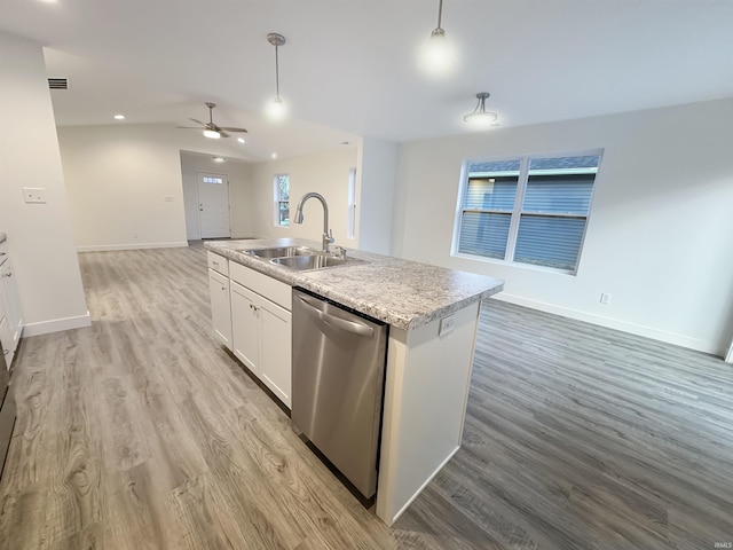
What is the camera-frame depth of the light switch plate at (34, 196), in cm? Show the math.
Edge pixels: (23, 195), (45, 195)
Physical size across the line of sight ≈ 19.2 cm
Apparent size = 45 - 23 = 22 px
Focal length ≈ 280 px
Depth = focal length × physical size / apparent size = 280 × 19.2 / 22 = 244.4 cm
